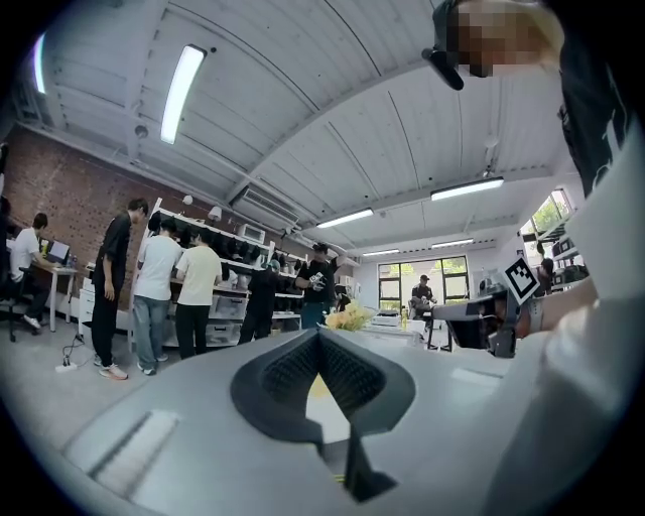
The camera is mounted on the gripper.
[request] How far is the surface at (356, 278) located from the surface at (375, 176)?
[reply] 4.66 m
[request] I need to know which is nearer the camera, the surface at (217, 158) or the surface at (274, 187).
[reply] The surface at (217, 158)
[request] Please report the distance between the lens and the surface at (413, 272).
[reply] 5.35 m
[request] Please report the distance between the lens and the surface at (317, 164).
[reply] 2.24 m
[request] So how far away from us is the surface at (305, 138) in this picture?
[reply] 1.77 m
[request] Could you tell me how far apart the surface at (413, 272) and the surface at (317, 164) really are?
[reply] 5.29 m
